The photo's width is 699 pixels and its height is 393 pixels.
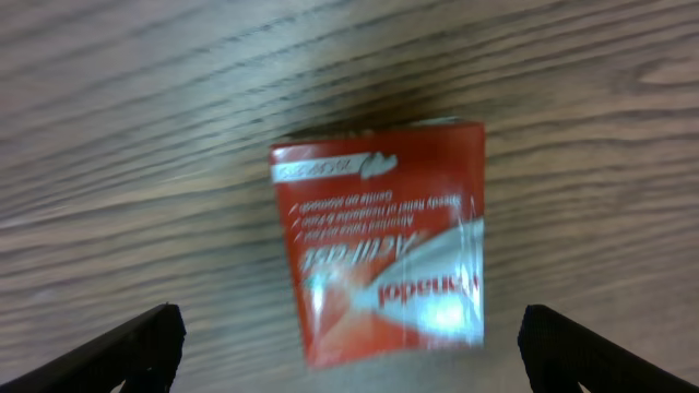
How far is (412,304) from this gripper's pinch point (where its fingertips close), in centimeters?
3.7

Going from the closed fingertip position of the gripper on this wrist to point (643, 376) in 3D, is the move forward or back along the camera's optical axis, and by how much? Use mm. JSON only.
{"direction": "back", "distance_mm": 37}

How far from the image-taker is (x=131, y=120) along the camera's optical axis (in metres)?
0.131

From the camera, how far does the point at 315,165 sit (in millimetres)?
108

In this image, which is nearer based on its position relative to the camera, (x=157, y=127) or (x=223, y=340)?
(x=157, y=127)

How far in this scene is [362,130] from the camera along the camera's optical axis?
5.40 inches

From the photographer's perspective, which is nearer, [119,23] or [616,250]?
[119,23]

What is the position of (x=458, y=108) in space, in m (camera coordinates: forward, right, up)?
(0.137, 0.043, 0.033)

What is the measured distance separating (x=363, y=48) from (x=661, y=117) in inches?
4.89

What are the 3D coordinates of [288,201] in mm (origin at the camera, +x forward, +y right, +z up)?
(111, -18, -2)

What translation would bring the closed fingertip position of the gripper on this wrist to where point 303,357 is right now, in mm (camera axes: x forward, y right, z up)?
(78, -21, -45)

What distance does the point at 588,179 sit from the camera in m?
0.150

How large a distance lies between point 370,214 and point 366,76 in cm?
5.3

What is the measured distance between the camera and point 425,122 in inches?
5.33

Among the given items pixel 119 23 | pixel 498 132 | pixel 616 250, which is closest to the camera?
pixel 119 23

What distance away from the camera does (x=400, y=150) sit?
0.108 meters

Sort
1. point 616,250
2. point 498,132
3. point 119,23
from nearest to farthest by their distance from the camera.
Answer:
1. point 119,23
2. point 498,132
3. point 616,250

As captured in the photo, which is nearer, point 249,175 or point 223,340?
point 249,175

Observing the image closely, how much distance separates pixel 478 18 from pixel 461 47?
1.1cm

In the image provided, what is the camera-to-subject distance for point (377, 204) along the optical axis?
11.2cm

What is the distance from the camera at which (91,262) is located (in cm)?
14.9

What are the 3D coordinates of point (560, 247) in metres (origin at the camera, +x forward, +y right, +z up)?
(0.160, 0.097, -0.024)

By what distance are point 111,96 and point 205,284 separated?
0.084m

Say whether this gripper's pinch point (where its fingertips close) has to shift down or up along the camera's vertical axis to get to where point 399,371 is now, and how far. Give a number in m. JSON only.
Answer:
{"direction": "down", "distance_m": 0.055}

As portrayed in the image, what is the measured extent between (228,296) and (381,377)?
0.288 ft

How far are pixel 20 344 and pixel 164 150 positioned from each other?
4.69 inches

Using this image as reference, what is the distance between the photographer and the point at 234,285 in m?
0.157
